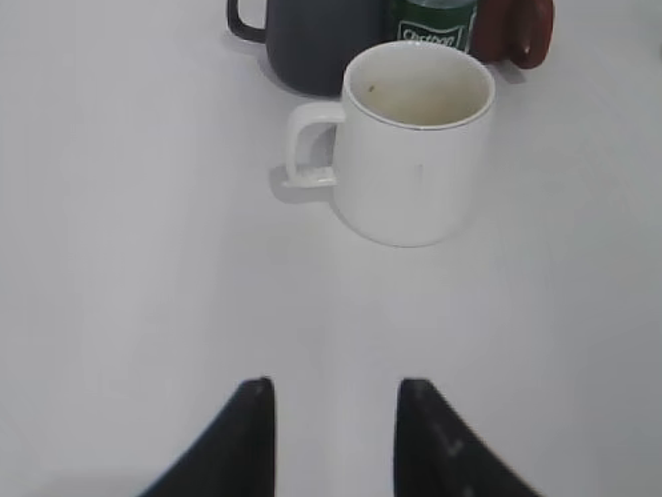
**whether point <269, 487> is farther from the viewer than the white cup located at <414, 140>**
no

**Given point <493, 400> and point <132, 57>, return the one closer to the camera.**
point <493, 400>

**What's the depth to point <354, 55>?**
approximately 18.1 in

